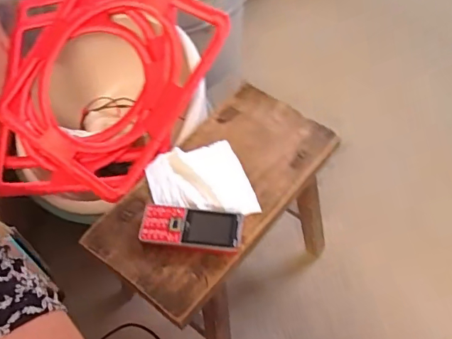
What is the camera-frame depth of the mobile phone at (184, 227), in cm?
57.1
